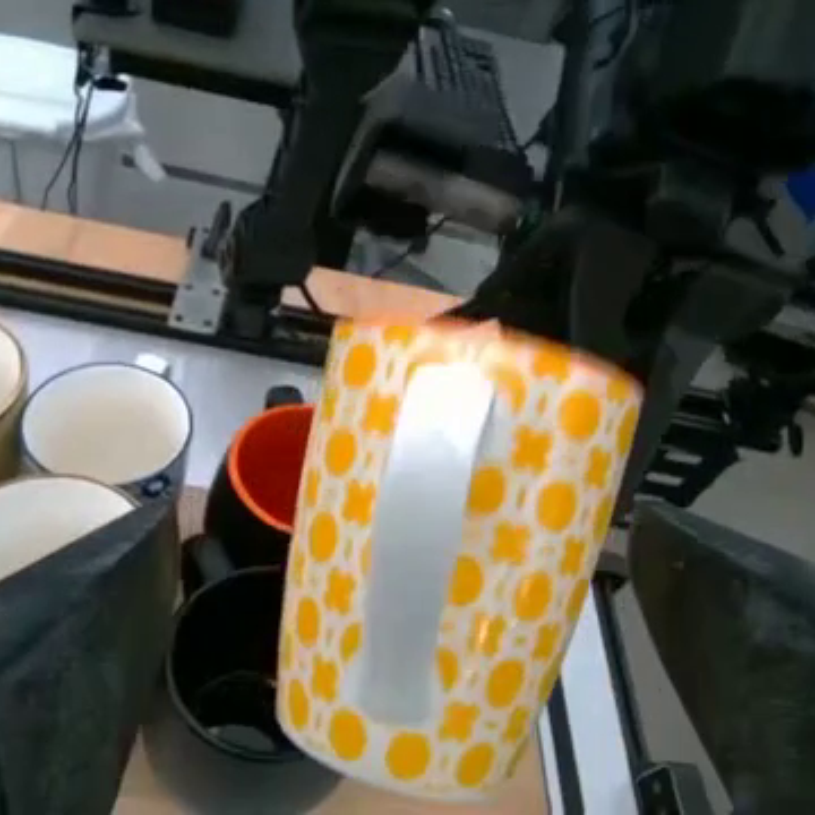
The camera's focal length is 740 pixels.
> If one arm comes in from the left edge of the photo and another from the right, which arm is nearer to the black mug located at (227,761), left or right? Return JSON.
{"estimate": "left"}
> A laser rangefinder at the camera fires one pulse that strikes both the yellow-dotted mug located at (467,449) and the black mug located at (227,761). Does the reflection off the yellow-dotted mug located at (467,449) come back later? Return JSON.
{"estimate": "no"}
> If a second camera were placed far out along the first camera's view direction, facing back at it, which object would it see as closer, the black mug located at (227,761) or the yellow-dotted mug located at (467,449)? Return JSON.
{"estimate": "the black mug"}
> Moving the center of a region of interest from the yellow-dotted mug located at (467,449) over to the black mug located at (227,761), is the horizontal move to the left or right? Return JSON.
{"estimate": "left"}
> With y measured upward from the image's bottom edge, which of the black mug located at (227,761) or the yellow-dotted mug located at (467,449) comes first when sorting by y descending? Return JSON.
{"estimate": "the yellow-dotted mug"}
